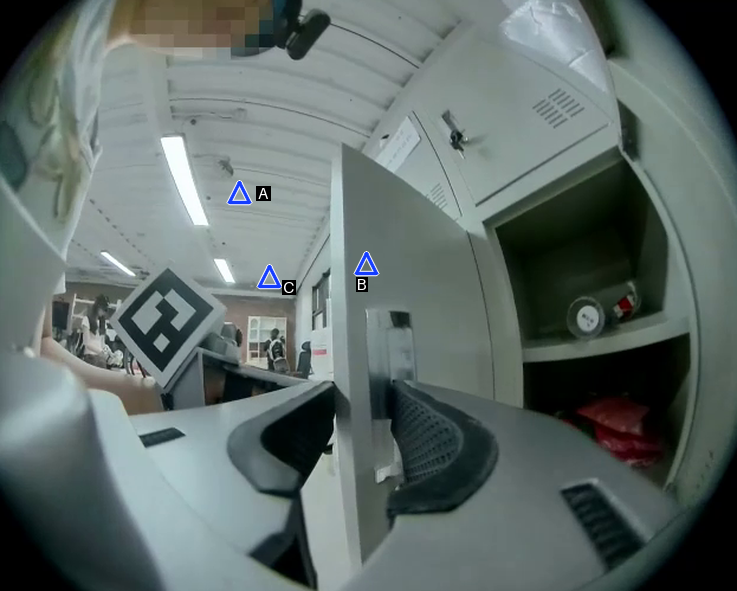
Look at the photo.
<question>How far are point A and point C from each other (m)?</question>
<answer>About 2.89 m</answer>
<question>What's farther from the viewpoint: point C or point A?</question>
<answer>Point C</answer>
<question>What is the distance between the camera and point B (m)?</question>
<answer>About 0.11 m</answer>
